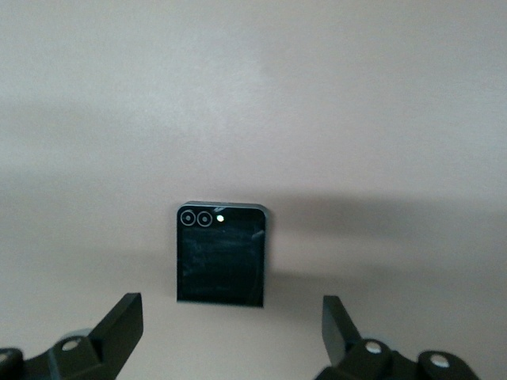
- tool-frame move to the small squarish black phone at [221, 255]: Left 0.02 m, up 0.00 m, forward 0.08 m.
